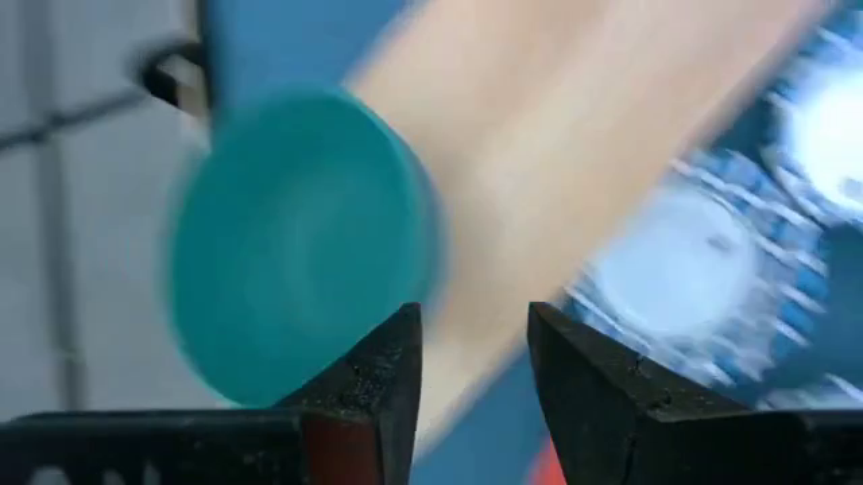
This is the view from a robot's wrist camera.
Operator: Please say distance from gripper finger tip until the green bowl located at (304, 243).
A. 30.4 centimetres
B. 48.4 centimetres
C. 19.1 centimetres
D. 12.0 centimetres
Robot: C.
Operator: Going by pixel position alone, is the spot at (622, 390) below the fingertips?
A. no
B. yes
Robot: B.
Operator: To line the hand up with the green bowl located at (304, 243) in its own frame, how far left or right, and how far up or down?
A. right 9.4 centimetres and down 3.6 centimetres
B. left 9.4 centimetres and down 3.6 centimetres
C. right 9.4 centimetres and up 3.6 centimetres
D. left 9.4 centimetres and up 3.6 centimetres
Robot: B.
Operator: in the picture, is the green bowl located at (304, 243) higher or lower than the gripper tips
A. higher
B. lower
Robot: A.
